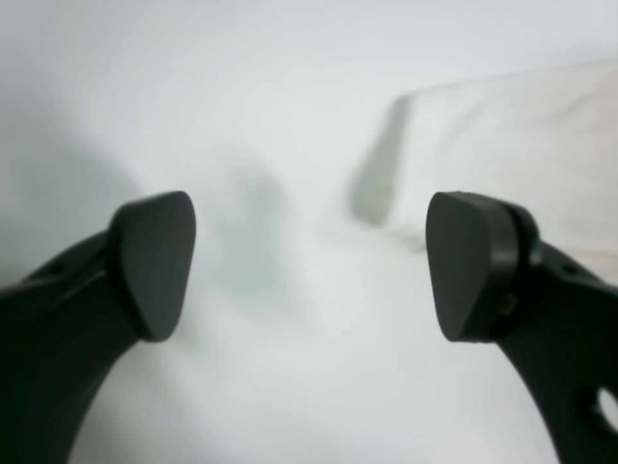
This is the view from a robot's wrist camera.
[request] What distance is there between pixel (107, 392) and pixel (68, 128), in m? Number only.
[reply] 0.182
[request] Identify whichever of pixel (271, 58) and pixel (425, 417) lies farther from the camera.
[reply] pixel (271, 58)
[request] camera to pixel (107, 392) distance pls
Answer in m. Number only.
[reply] 0.192
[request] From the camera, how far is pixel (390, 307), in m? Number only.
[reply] 0.205
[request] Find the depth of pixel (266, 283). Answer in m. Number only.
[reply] 0.211
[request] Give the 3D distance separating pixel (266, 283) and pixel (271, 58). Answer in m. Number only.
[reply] 0.173
